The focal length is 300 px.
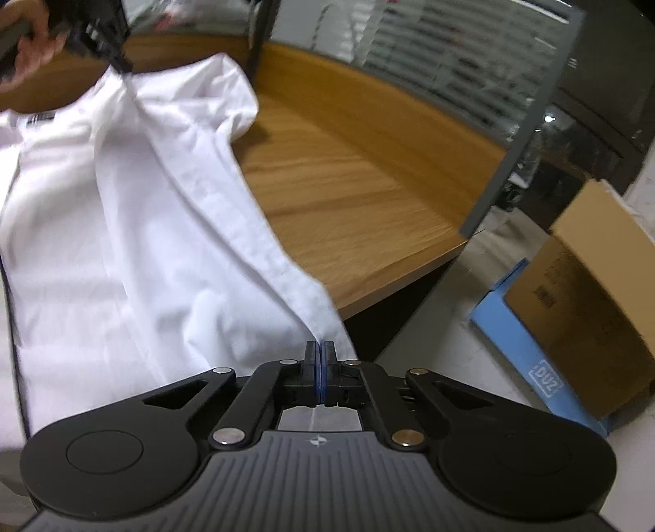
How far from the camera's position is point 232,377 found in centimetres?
8.4

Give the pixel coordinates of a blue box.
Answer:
(528, 356)

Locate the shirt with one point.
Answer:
(143, 224)

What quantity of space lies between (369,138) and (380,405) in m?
0.431

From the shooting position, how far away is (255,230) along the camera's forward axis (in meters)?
0.208

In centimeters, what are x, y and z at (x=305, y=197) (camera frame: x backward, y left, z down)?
(-29.9, 2.6, -8.4)

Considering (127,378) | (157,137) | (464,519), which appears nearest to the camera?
(464,519)

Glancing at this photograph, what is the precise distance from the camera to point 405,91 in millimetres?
358

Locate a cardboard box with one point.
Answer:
(594,307)

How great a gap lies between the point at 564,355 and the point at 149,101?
2.235ft

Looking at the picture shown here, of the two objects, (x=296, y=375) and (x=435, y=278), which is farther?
(x=435, y=278)

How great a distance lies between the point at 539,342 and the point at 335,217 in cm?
33.9

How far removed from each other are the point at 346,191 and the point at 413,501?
0.321m

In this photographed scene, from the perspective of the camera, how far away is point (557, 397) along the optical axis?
33.8 centimetres

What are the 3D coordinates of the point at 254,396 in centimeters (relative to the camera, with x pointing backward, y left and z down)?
(-7.3, 2.0, 3.0)

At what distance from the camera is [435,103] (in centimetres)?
33.5

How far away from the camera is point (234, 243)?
0.639 feet

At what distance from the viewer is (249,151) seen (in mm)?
339

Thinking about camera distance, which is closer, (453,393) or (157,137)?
(453,393)

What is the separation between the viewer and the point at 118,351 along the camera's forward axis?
0.131 m
